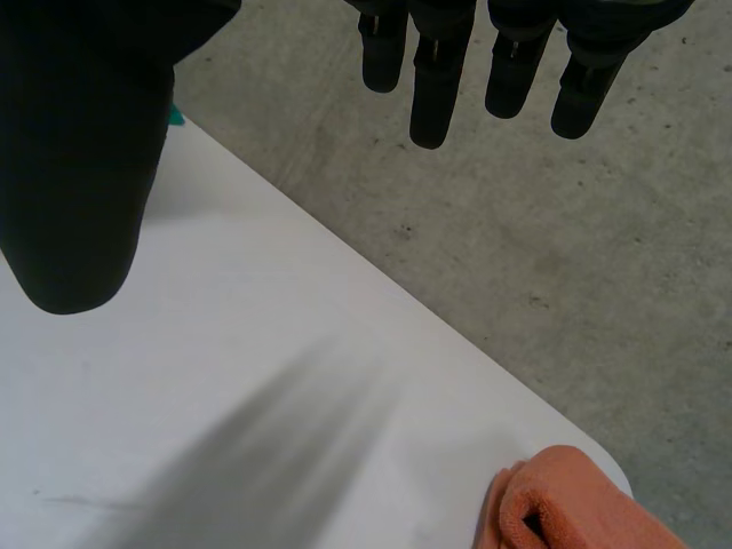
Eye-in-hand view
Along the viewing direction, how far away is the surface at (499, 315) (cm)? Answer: about 64.1 cm
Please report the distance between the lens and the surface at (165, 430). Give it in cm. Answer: about 27.3 cm
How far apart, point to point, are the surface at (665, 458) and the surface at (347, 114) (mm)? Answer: about 649 mm
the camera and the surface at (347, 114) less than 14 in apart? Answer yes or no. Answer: no
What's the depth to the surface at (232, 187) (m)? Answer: about 0.629 m
